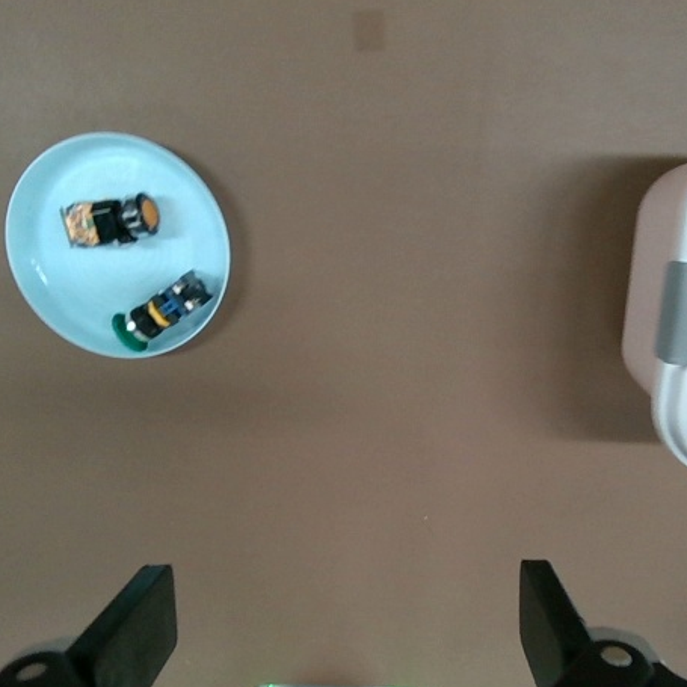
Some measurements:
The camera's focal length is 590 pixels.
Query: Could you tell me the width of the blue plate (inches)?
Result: 7.2
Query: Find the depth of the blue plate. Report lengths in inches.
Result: 19.9
